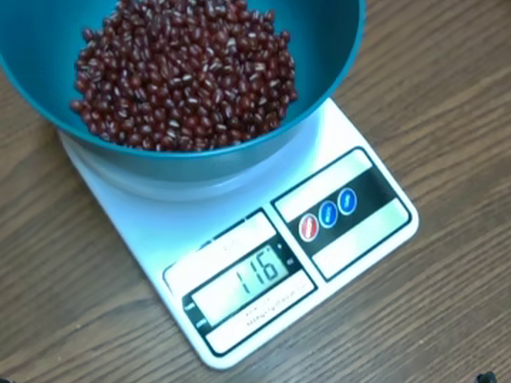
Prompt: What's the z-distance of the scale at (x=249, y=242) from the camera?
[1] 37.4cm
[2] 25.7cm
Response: [2] 25.7cm

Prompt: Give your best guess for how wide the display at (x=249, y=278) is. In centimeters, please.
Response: 2.1cm

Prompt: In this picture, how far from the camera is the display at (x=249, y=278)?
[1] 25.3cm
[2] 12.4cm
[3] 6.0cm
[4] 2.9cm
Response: [1] 25.3cm

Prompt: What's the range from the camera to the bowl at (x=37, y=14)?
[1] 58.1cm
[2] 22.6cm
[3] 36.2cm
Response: [2] 22.6cm

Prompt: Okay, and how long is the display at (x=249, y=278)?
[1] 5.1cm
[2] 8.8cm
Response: [1] 5.1cm

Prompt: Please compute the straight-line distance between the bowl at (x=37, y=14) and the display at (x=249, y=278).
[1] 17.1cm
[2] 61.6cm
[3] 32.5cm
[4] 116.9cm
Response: [1] 17.1cm

